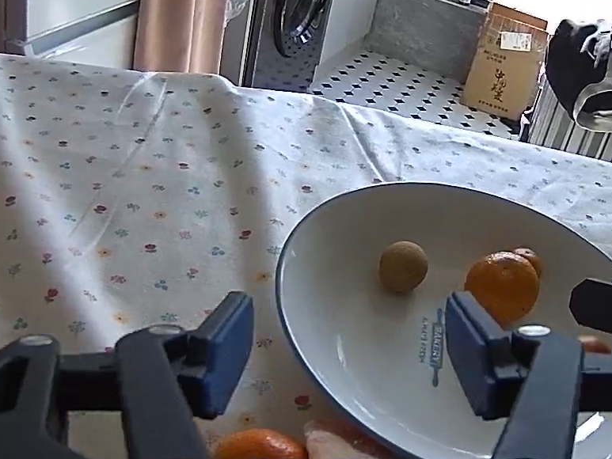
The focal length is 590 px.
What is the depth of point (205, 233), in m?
0.332
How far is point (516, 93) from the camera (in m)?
2.446
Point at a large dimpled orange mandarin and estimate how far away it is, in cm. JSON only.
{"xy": [500, 281], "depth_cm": 30.0}
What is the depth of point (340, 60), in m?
2.605
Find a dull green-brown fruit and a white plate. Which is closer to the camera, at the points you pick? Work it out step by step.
Dull green-brown fruit: pixel (404, 263), depth ≈ 31.3 cm
White plate: pixel (373, 349), depth ≈ 27.7 cm
Depths: 27.7 < 31.3
Closer to the camera: white plate
